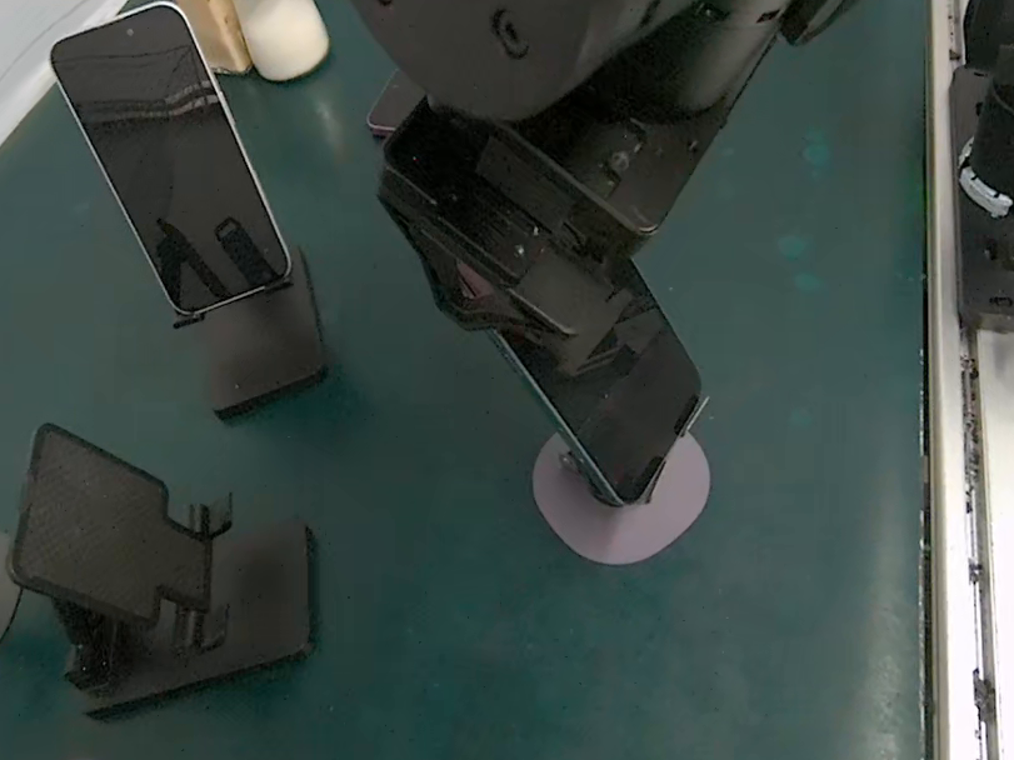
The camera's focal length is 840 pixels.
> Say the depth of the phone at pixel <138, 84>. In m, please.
About 0.424 m from the camera.
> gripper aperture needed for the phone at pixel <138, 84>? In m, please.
Something like 0.072 m.
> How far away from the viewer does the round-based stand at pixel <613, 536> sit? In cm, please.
About 40.0 cm from the camera.
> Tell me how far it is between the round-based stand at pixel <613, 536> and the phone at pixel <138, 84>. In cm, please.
I get 31.7 cm.
